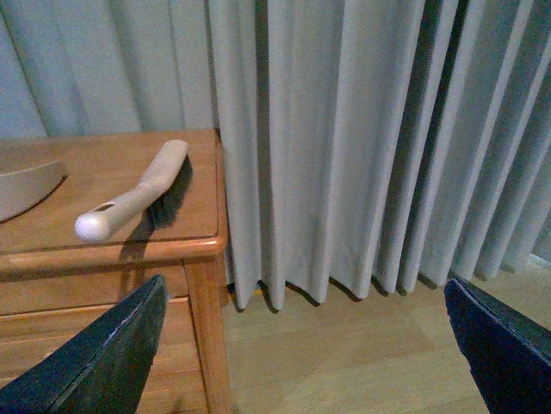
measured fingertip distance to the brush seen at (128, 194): 10.1 inches
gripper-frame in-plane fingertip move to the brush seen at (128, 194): left by 5.6 inches / down by 2.9 inches
